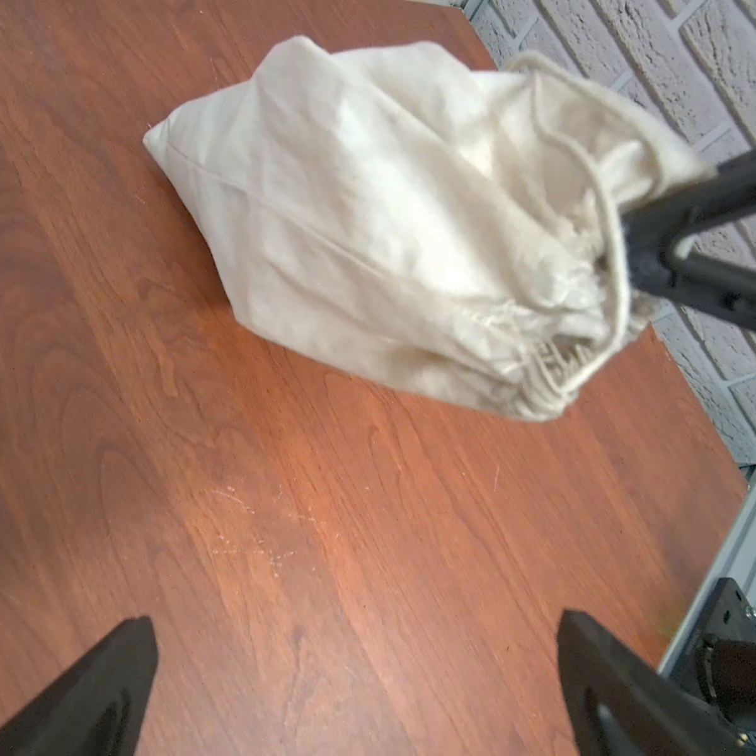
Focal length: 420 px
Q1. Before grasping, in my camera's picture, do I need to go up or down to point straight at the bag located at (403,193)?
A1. Up

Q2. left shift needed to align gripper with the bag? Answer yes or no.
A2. No

